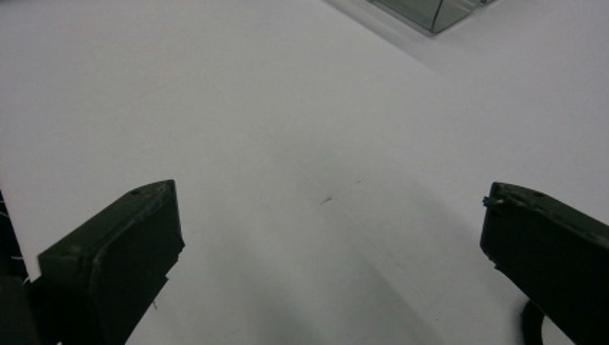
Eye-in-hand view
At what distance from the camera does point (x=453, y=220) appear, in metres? around 0.145 m
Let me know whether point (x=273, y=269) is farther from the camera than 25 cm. nope
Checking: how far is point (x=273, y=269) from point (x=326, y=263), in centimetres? around 2.3 cm
